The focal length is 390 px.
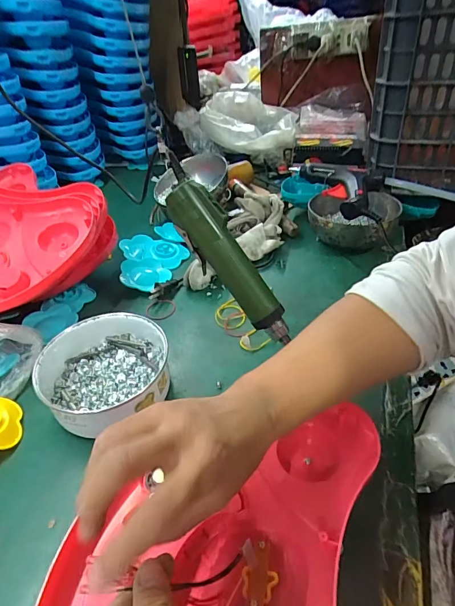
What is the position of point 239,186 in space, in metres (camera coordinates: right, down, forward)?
(0.024, -0.238, 0.789)

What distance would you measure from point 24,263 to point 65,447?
24.3cm

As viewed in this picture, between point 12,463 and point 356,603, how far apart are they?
1.096 ft

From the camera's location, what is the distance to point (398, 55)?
0.558 metres

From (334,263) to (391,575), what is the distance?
43.9 centimetres

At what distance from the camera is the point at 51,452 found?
39.7 cm

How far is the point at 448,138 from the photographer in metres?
0.587

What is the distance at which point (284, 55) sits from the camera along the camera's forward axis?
0.820m

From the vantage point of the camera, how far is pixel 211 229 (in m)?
0.423

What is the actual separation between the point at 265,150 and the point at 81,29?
16.06 inches

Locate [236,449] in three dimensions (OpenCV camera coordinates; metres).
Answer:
(0.006, 0.094, 0.246)

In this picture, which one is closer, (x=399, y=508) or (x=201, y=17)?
(x=399, y=508)

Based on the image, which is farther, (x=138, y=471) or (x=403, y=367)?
(x=403, y=367)

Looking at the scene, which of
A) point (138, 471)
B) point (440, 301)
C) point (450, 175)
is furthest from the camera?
point (450, 175)

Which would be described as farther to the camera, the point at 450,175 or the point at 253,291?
the point at 450,175

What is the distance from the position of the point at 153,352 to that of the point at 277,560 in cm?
25.8

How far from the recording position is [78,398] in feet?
1.433

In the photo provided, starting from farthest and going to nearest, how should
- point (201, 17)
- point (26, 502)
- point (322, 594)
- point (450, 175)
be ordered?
point (201, 17) > point (450, 175) > point (26, 502) > point (322, 594)

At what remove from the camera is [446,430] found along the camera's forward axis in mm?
666

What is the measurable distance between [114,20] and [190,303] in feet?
1.476

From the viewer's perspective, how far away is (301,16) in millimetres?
673

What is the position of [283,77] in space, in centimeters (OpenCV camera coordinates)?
(12.9, -52.1, 89.4)

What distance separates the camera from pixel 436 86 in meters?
0.556
